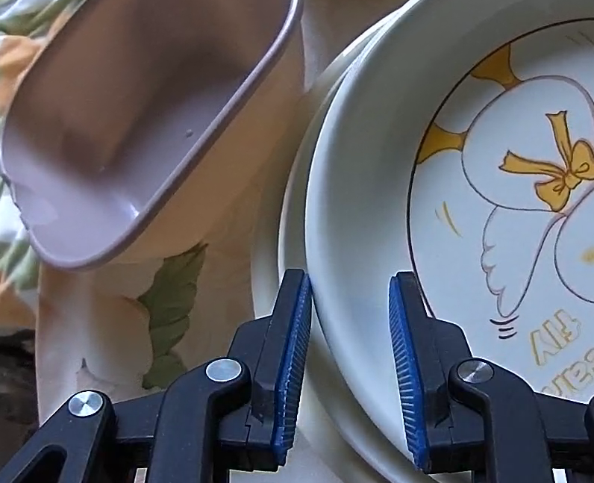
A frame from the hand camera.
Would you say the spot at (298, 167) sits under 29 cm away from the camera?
yes
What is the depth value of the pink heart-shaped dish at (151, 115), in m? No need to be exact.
0.25
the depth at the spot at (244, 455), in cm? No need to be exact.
7
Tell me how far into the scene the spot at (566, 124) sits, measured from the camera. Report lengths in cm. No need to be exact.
14
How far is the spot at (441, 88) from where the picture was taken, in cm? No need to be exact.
16
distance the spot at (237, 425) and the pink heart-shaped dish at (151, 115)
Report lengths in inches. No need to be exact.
9
